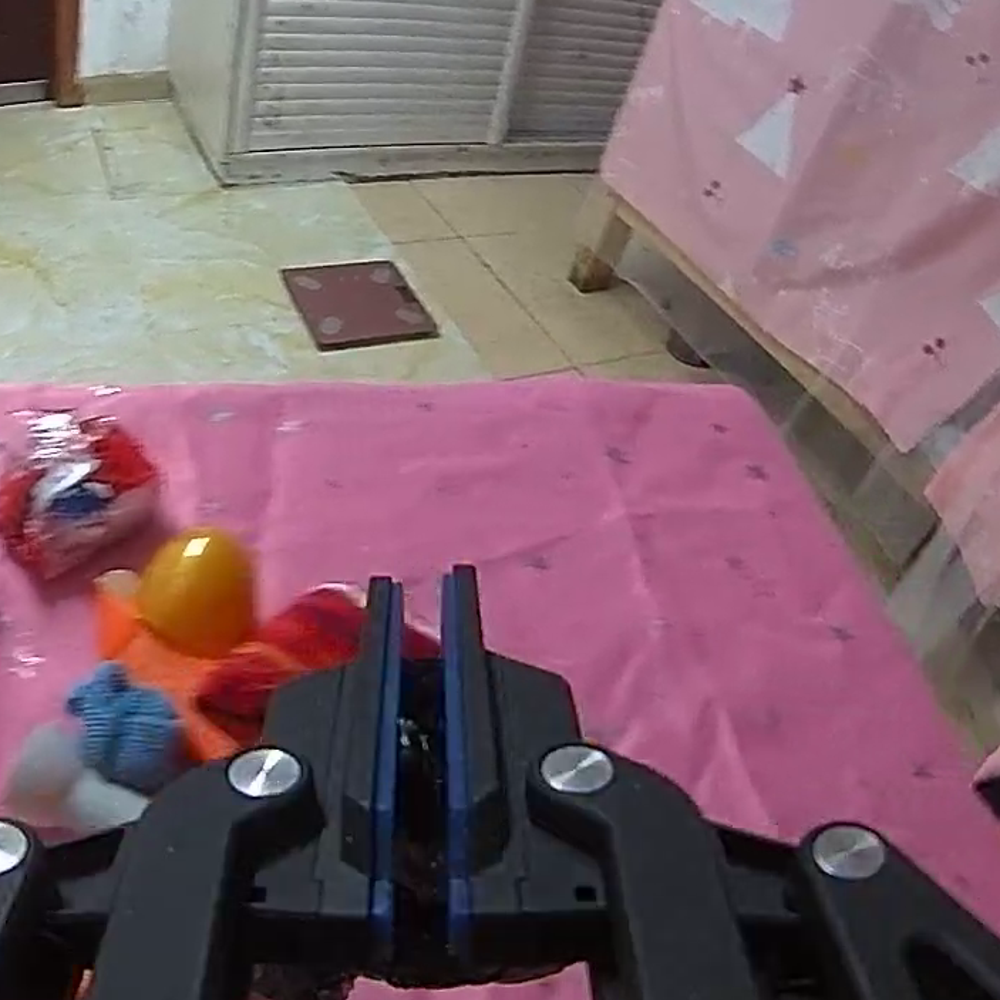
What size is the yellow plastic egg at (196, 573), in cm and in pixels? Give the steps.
True span ≈ 4.0 cm
Edges: (196, 529), (196, 655)
Span in the image = 655 - 529 = 126 px
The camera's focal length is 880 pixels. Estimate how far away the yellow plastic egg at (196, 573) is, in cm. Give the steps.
Distance = focal length * true span / span in the image = 880 * 4.0 / 126 = 27.9 cm
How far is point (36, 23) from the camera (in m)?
2.131
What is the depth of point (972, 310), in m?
1.198
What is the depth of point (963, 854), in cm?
25.2
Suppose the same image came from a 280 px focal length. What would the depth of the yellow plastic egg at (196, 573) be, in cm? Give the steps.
Distance = focal length * true span / span in the image = 280 * 4.0 / 126 = 8.9 cm
